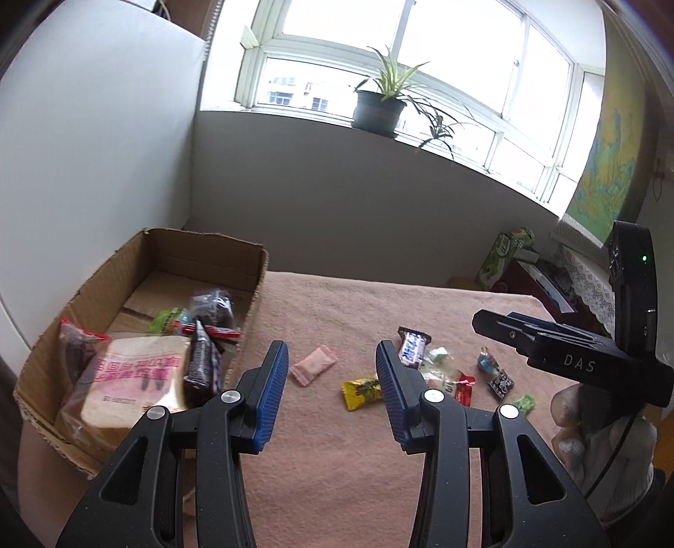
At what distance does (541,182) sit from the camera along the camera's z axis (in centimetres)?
152.9

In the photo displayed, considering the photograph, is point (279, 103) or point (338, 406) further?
point (279, 103)

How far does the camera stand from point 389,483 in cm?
15.3

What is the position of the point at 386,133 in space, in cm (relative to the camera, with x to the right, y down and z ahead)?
(14.9, -40.9, 63.0)

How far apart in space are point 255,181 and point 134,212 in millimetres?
360

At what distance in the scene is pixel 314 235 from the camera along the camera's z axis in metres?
0.775

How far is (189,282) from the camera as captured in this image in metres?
0.278

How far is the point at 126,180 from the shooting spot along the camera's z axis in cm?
29.6

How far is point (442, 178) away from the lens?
2.343 ft

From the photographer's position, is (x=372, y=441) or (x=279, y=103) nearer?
(x=372, y=441)

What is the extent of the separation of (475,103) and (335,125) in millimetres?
1267

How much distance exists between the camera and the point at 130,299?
0.226m

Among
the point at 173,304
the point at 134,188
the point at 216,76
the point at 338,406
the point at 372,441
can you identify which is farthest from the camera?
the point at 216,76

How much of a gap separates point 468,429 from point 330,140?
2.265 feet

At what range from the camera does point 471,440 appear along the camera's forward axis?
0.062 metres

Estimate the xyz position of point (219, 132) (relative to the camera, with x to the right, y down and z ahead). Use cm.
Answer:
(-29.3, -38.3, 54.7)

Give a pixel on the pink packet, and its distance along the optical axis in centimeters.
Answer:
(314, 364), 23.4 centimeters

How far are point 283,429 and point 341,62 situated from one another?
1.492 metres
